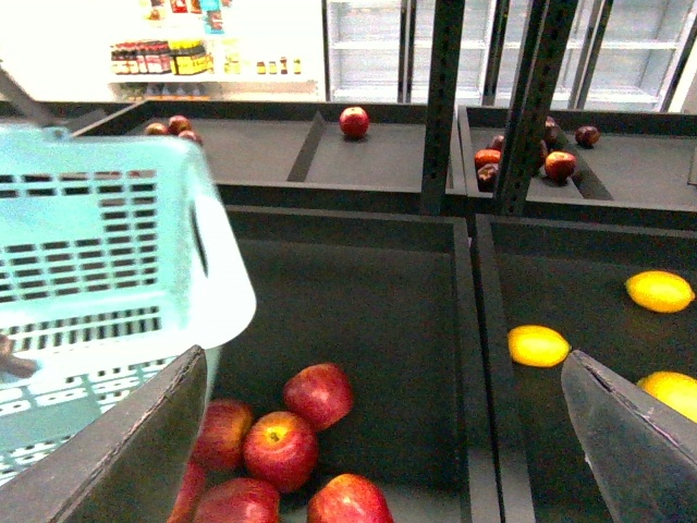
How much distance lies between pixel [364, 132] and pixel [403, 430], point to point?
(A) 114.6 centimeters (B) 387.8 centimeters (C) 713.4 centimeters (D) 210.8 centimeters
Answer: A
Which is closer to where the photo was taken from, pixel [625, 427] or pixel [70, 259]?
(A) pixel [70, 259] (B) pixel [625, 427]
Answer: B
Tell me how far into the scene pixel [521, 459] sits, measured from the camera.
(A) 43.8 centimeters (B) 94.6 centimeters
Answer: A
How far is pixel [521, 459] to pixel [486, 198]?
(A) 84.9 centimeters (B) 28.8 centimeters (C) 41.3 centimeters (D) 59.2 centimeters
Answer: D
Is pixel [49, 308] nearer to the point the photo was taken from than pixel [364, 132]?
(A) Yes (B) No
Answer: A
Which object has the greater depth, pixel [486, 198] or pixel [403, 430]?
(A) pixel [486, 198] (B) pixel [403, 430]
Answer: A
